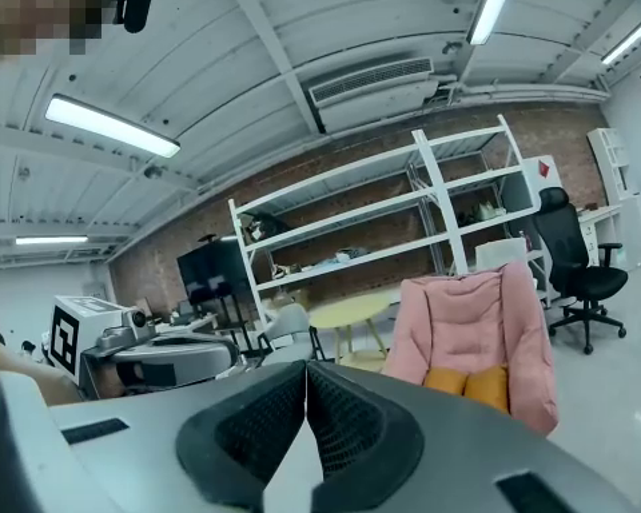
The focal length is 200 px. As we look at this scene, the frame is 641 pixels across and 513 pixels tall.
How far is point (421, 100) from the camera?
188.7 cm

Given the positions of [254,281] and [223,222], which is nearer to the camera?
[254,281]

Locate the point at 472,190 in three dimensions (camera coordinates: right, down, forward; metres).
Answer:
(1.786, -0.789, 2.026)

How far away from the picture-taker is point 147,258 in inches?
123.09

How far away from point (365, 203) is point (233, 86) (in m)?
1.83

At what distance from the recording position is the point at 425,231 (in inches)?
86.38

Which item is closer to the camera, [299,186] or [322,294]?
[299,186]

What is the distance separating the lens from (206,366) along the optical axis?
5.00 inches

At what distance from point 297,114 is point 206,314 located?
3019 millimetres

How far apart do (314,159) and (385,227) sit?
1.23m

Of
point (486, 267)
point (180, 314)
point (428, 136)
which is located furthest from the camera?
point (180, 314)

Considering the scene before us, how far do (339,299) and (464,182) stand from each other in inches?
70.99

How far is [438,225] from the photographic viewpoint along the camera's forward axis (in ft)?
6.99

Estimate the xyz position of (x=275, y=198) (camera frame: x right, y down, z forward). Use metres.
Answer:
(-0.442, -0.583, 1.938)

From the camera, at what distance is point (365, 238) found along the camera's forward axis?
2334 mm

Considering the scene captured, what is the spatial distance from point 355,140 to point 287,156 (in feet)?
2.91

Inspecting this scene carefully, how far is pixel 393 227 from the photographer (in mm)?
2268

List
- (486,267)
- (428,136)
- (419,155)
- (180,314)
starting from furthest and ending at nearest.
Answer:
(180,314) > (428,136) > (419,155) > (486,267)

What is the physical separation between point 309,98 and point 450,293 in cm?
217.4

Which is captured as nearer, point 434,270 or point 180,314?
point 434,270

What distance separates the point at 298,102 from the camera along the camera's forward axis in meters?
1.73

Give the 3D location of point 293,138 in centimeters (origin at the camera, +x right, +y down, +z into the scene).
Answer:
(-34.3, -155.2, 241.8)

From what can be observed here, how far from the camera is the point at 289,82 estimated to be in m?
1.44
